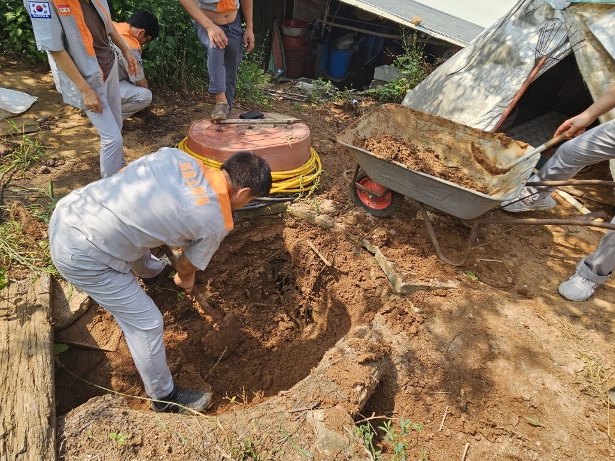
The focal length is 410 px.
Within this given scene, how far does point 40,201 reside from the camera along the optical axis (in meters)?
3.14

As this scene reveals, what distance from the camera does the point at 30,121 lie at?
3928 mm

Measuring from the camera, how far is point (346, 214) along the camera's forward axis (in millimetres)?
3719

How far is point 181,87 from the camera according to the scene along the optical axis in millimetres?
5099

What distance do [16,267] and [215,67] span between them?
2.53 metres

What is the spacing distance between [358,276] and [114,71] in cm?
256

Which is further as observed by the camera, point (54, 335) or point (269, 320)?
point (269, 320)

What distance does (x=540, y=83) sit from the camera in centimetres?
695

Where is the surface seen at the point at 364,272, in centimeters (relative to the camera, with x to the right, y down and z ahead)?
(43, 32, 335)

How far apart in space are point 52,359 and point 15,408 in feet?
1.06

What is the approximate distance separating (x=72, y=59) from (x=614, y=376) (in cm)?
420

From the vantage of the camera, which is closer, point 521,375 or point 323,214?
point 521,375

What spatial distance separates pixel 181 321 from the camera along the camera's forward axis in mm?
3071

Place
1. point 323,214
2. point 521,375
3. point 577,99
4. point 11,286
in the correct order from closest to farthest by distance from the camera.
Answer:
point 11,286, point 521,375, point 323,214, point 577,99

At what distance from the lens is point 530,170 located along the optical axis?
3324mm

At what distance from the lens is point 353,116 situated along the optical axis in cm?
581

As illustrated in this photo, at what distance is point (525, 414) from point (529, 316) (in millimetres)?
756

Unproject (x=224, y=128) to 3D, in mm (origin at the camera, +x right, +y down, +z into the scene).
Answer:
(-772, -942, 3625)

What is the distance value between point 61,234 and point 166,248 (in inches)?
33.4

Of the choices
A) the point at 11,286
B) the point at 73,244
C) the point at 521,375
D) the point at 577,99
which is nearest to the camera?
the point at 73,244

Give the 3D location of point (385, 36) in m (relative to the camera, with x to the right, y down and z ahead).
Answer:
(1.61, -4.14, 8.65)

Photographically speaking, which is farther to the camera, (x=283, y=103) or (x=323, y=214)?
(x=283, y=103)

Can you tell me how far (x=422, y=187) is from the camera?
124 inches
